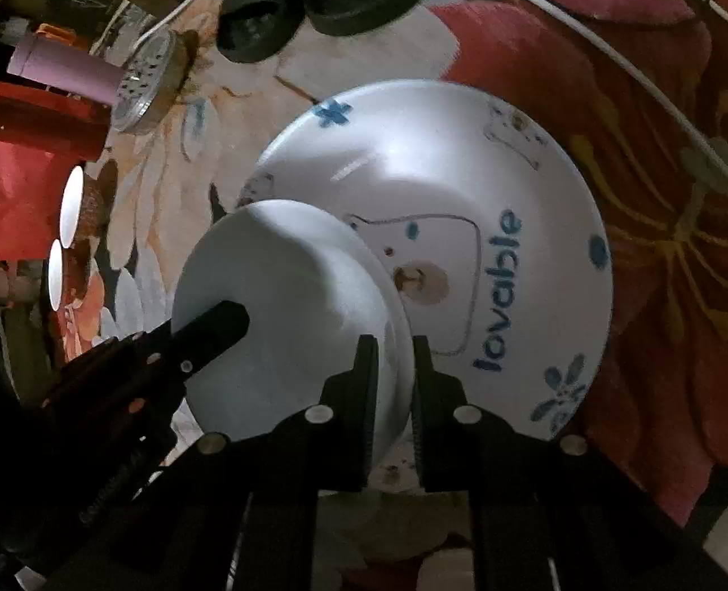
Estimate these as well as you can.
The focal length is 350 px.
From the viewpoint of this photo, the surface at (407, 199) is 16.0 cm away.
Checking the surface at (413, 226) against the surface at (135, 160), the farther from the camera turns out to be the surface at (135, 160).
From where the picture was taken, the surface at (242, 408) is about 15.0 cm away.
